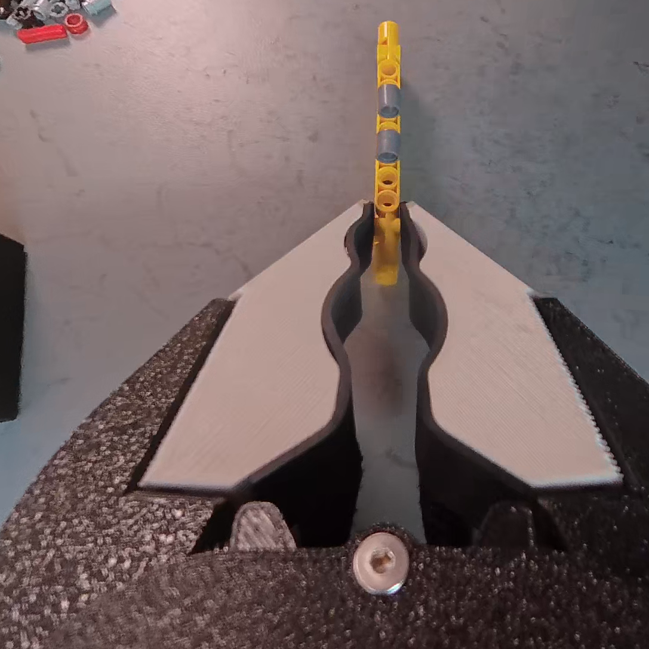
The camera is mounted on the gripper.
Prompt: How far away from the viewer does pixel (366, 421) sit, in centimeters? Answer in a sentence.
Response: Looking through the camera, pixel (366, 421) is about 15 centimeters away.

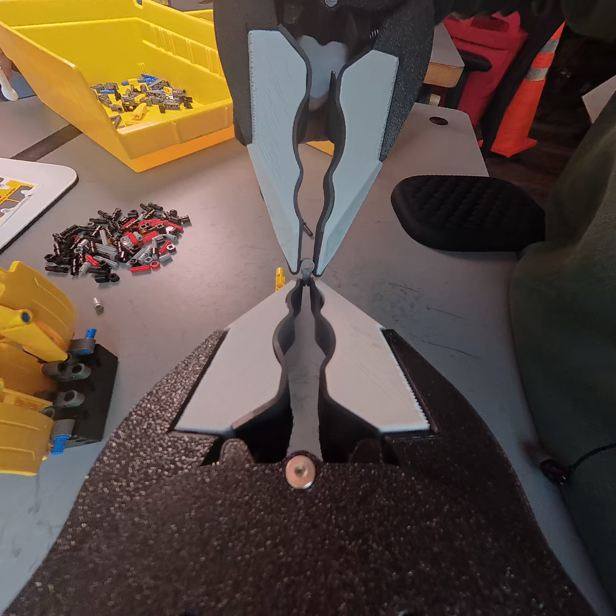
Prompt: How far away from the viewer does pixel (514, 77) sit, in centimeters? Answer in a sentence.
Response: Looking through the camera, pixel (514, 77) is about 85 centimeters away.

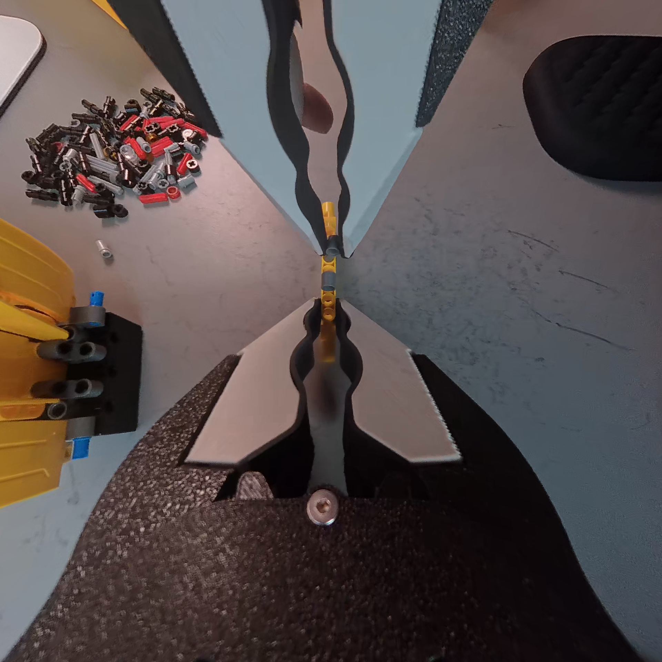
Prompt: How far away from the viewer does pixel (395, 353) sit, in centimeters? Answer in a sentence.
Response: Looking through the camera, pixel (395, 353) is about 10 centimeters away.

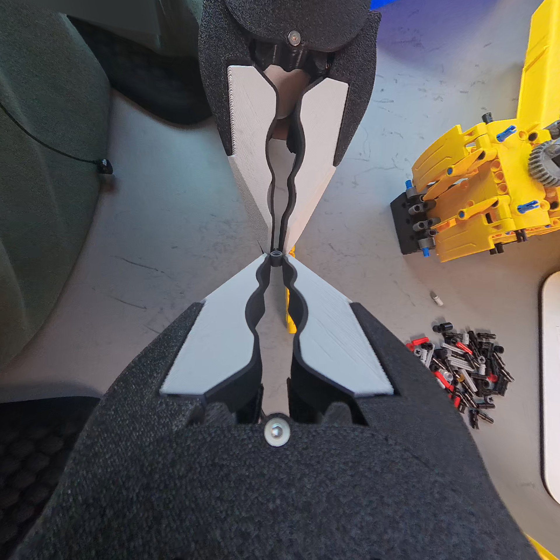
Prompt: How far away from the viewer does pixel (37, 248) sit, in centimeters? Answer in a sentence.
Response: Looking through the camera, pixel (37, 248) is about 18 centimeters away.

